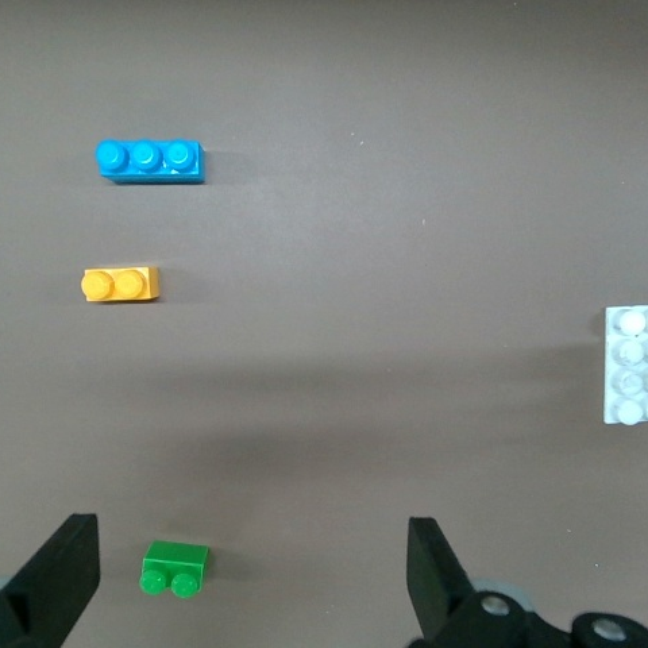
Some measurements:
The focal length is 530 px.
Input: In pixel coordinates where y counts downward from the top row, which of the green brick at (174, 566) or the blue brick at (142, 161) has the larger y value?
Options: the blue brick | the green brick
Output: the green brick
Input: A caption banner slides in from one edge of the photo. From which edge, top or bottom, must it come to cover the blue brick at (142, 161) before the yellow block at (103, 284)?
Options: top | bottom
Output: top
